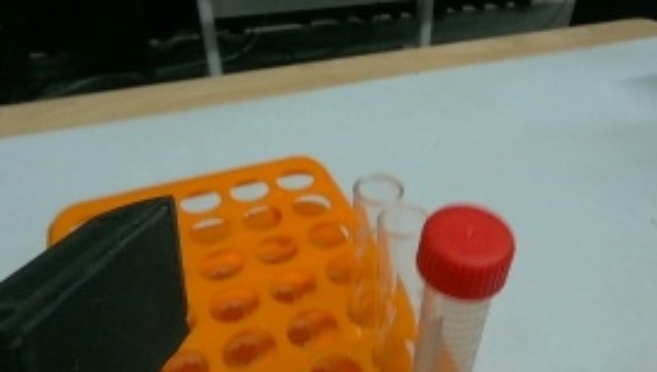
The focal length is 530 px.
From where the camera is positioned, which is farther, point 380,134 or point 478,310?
point 380,134

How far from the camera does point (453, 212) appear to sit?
0.119 meters

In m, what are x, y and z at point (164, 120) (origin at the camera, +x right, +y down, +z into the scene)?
(-0.120, -0.049, 0.411)

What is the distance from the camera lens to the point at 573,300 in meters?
0.253

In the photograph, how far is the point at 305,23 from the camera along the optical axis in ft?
7.494

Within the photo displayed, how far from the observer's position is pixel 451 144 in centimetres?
37.4

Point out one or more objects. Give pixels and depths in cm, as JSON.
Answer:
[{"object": "orange rack", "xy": [278, 356], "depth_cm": 17.9}]

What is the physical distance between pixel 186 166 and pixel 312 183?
0.433 ft

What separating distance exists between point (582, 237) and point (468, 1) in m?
2.374

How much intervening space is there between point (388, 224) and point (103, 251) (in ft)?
0.272

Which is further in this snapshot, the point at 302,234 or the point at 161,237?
the point at 302,234

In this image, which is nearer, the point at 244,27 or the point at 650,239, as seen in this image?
the point at 650,239

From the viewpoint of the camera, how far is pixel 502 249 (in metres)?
0.110

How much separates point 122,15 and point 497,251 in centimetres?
169.7

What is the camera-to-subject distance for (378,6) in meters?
2.298

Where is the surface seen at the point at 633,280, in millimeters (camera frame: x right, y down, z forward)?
(162, 50, 262)

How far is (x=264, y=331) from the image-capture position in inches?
7.40

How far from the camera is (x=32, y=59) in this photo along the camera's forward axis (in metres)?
1.954
